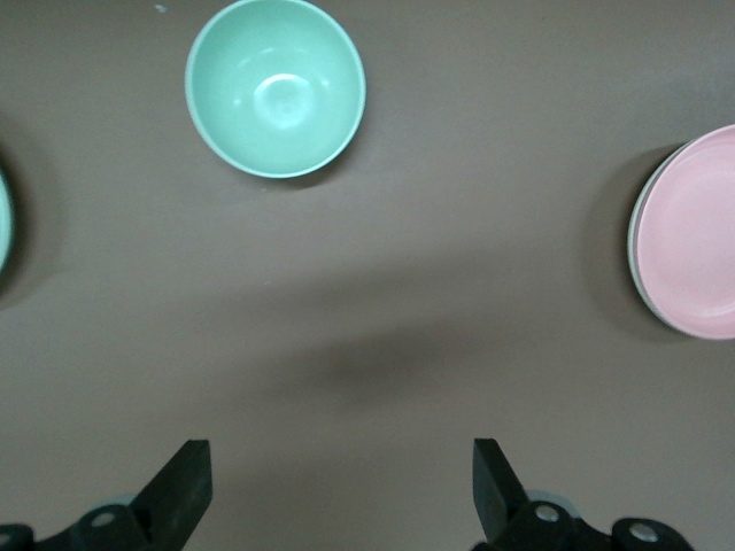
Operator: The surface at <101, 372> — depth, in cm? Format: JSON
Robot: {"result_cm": 41.7}
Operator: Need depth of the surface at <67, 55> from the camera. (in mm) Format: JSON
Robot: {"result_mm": 376}
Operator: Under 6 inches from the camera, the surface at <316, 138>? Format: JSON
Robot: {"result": false}
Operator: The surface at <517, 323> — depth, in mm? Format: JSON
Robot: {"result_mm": 436}
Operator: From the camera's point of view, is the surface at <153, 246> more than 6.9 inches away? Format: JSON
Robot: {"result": true}
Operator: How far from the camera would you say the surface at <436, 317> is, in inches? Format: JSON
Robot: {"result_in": 16.9}
